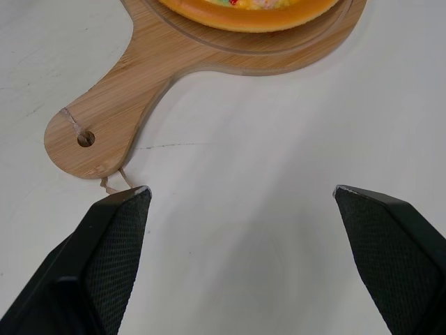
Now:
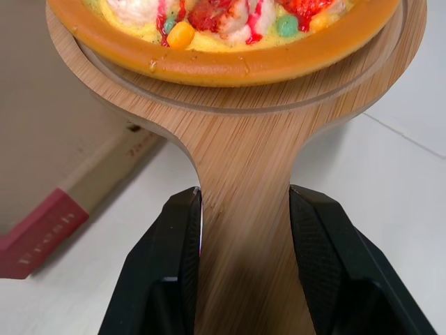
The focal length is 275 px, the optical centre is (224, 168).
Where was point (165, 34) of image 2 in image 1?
out of view
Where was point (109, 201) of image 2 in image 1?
out of view
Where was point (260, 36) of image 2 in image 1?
out of view
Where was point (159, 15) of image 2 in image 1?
out of view
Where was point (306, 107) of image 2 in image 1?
moved
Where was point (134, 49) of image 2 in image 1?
out of view
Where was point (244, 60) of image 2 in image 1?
moved
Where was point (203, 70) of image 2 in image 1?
out of view
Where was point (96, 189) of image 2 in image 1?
out of view
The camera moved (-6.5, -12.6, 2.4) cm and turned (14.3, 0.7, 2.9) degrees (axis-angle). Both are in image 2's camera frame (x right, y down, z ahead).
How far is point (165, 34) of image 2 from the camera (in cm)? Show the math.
Match in image 1: out of view, so can't triangulate
Depth by eye ~ 11.9 cm
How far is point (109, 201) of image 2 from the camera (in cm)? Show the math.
Match in image 1: out of view, so can't triangulate
Depth by eye ~ 18.3 cm
